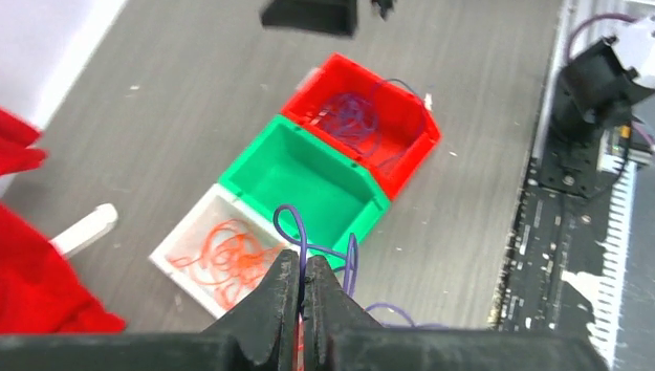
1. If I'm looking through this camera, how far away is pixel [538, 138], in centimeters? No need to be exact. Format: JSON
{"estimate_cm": 65}
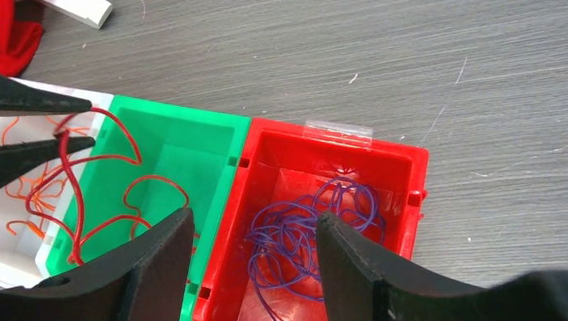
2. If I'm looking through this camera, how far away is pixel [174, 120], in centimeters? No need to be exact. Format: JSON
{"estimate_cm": 28}
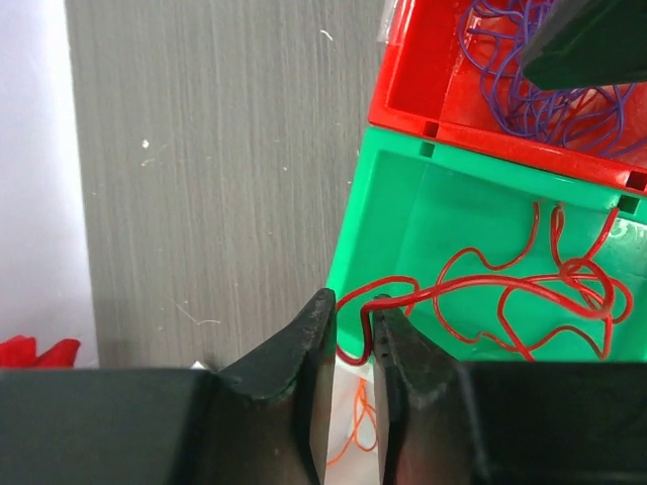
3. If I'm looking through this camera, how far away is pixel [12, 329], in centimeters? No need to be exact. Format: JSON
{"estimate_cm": 46}
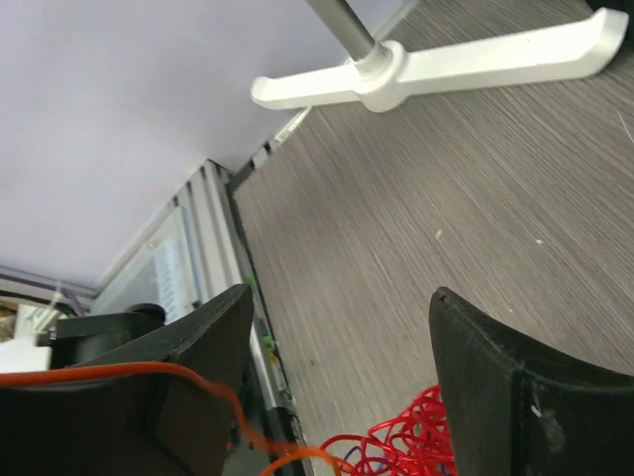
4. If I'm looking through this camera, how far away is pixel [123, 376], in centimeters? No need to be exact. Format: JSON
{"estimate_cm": 7}
